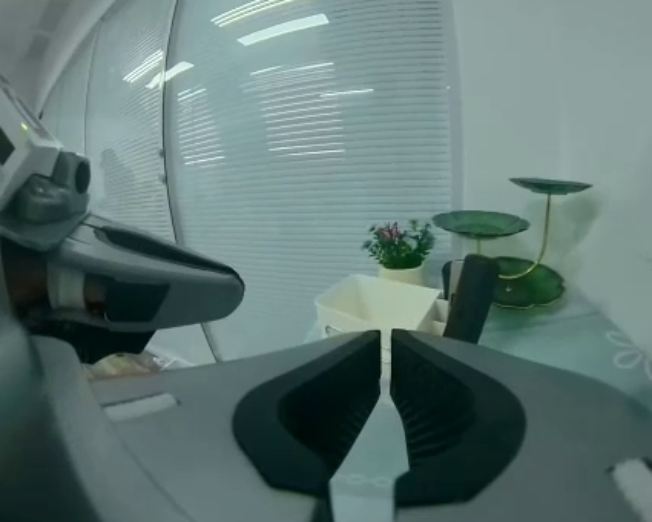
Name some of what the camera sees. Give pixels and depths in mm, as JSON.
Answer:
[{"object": "remote", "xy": [473, 297], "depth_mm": 240}, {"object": "container", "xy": [368, 303], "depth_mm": 461}]

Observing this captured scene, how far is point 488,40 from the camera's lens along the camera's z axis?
12.54 inches

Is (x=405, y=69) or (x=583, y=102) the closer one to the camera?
(x=583, y=102)

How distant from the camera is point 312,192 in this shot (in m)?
0.680

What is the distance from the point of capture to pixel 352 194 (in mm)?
637

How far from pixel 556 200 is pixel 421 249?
389mm

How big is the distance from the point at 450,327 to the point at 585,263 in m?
0.420

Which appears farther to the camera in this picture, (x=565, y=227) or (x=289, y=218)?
(x=289, y=218)

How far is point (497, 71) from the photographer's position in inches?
13.51

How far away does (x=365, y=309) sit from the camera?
18.52 inches

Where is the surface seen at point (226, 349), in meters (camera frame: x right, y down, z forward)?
(-0.495, 0.433, 1.146)

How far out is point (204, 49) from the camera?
643 mm

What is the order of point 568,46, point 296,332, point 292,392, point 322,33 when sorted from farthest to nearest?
point 296,332 → point 322,33 → point 568,46 → point 292,392

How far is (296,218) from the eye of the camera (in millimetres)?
730

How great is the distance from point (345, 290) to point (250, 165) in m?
0.539

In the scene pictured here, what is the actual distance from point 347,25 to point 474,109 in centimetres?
44.1

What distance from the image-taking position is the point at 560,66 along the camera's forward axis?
0.822 feet

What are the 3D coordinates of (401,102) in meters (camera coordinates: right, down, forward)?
(0.179, -0.414, 0.493)
